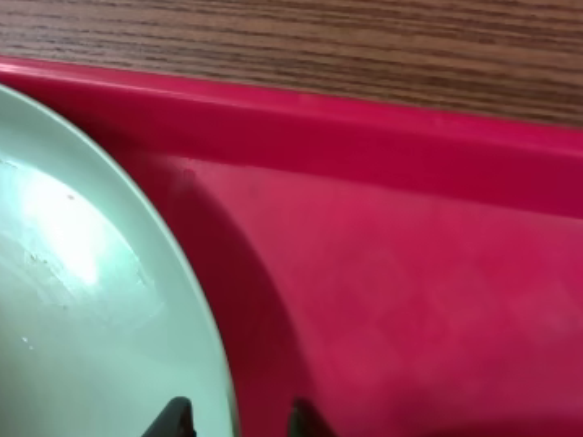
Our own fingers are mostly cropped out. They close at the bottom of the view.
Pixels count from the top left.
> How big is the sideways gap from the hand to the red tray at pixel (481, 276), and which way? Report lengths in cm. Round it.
5 cm to the right
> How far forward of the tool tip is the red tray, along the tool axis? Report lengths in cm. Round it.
3 cm
